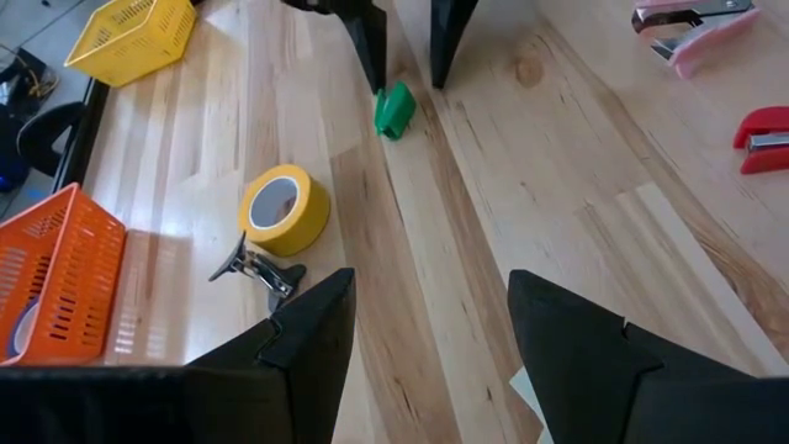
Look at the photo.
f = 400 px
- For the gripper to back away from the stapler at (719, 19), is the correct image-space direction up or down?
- Down.
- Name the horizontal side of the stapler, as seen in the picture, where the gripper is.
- Left.
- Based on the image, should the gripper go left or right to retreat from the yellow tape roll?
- Right.
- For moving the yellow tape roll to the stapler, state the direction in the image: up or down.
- Up.
